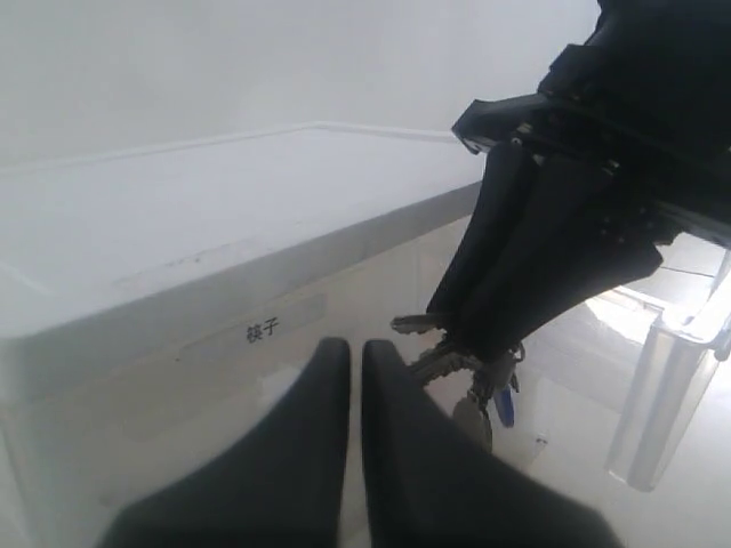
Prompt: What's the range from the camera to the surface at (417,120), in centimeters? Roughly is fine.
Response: 84

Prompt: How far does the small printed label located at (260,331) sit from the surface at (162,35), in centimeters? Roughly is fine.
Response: 43

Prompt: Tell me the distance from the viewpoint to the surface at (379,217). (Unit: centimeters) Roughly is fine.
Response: 23

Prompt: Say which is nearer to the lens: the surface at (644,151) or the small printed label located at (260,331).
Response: surface at (644,151)

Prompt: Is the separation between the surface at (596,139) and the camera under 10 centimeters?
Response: nope

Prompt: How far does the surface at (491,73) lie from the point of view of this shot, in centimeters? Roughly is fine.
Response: 94

